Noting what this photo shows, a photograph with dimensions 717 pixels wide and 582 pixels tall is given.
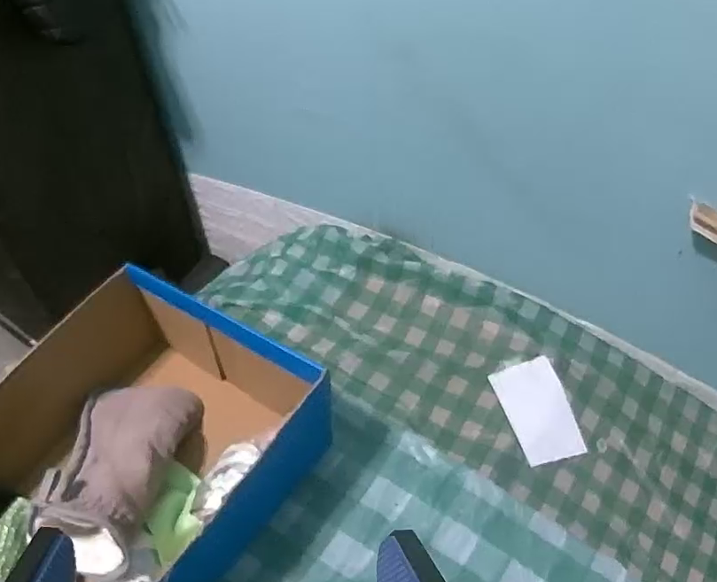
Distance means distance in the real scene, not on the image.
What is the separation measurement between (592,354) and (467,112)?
436 millimetres

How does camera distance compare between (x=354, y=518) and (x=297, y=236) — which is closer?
(x=354, y=518)

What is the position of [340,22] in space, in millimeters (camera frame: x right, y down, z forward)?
(-5, -409, 764)

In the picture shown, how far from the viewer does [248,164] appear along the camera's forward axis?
1088mm

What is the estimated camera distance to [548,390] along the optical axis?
86.1 cm

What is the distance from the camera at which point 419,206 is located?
0.949 m

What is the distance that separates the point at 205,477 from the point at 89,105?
737 millimetres

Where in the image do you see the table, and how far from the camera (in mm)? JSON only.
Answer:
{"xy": [560, 537], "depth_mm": 408}

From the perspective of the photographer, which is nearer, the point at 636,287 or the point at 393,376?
the point at 636,287

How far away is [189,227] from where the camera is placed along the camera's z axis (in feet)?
4.001

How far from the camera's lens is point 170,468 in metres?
0.409

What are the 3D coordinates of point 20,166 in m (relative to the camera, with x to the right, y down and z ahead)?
(-0.545, -0.236, 0.781)

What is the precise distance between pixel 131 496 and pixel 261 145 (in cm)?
80.8

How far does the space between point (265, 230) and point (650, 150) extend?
0.821 meters

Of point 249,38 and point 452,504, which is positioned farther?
point 249,38

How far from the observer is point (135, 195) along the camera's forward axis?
40.86 inches

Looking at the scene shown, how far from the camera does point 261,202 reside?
114.8 cm

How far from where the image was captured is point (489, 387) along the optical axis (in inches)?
34.95
